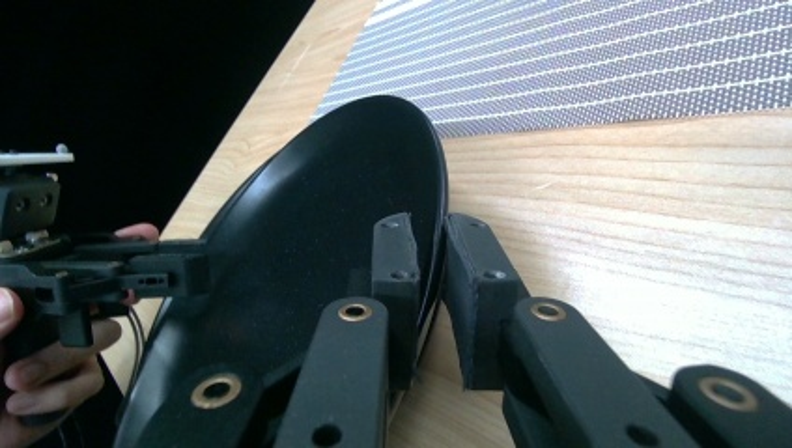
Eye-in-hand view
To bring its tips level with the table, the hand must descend 66 mm.
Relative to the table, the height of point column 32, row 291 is 108 mm.
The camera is 147 mm above the table.
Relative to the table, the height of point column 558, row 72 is 0 mm.
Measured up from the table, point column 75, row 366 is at 62 mm.
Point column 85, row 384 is 53 mm above the table.
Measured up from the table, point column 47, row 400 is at 67 mm.
